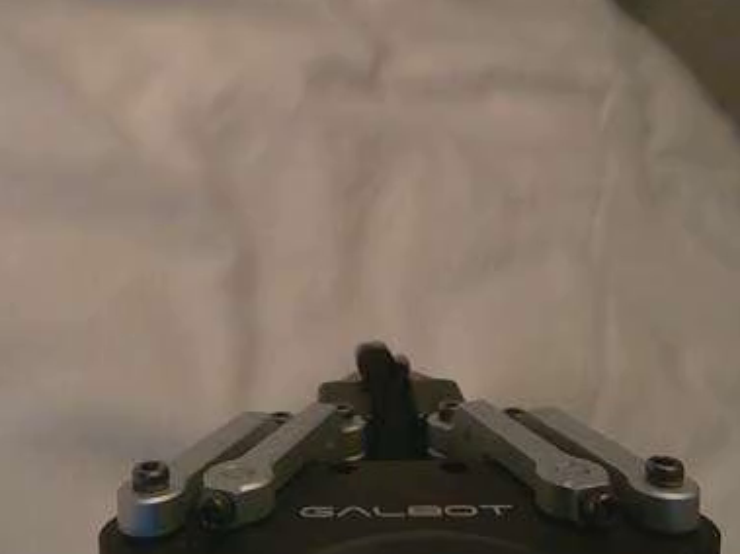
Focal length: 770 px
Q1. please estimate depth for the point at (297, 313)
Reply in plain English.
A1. From the viewpoint of this photo, the point at (297, 313) is 26.0 centimeters away.

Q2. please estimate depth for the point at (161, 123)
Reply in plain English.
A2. From the viewpoint of this photo, the point at (161, 123) is 26.8 centimeters away.

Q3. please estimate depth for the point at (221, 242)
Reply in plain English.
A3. From the viewpoint of this photo, the point at (221, 242) is 25.3 centimeters away.

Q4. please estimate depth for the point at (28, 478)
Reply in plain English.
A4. From the viewpoint of this photo, the point at (28, 478) is 17.2 centimeters away.

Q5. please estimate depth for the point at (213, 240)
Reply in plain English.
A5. From the viewpoint of this photo, the point at (213, 240) is 25.1 centimeters away.

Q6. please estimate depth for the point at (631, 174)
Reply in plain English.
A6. From the viewpoint of this photo, the point at (631, 174) is 61.8 centimeters away.

